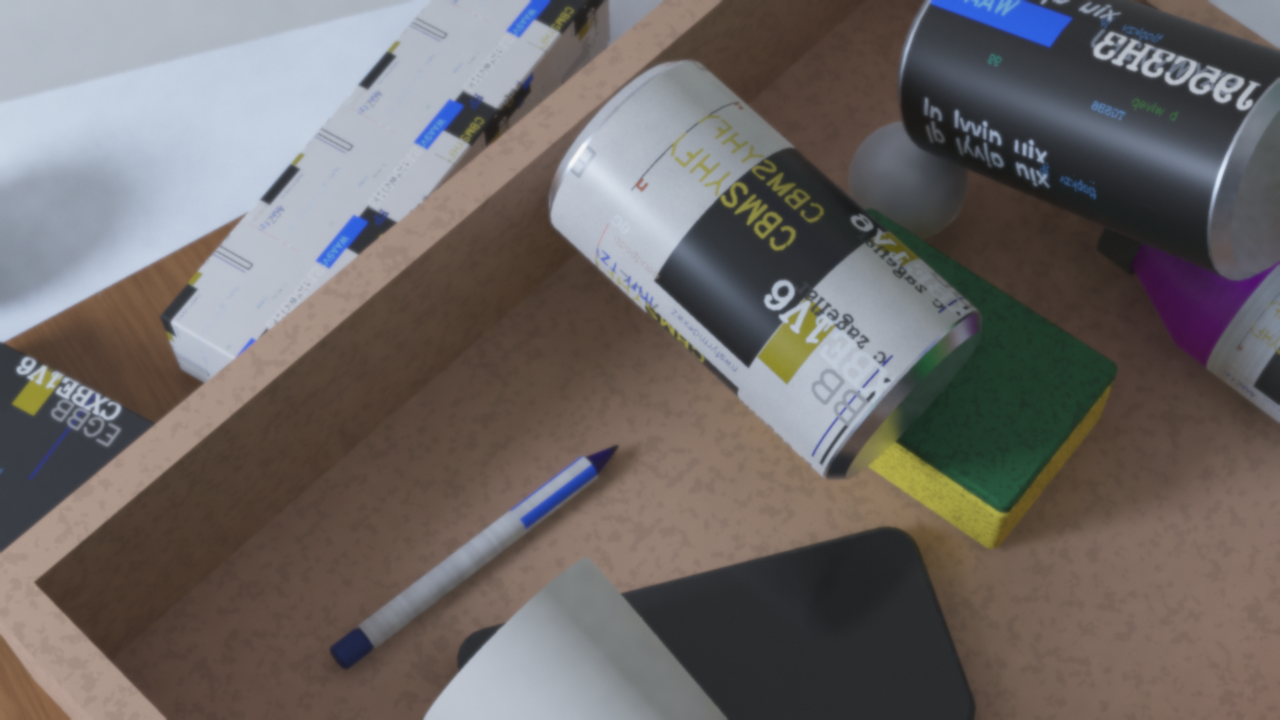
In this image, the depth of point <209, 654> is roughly 66.2 cm.
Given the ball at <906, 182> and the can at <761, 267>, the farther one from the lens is the ball.
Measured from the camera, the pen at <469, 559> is 66.7 cm away.
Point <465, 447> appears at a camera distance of 69.5 cm.
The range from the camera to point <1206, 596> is 66.7 cm.
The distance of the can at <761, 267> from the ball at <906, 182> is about 11.1 cm.
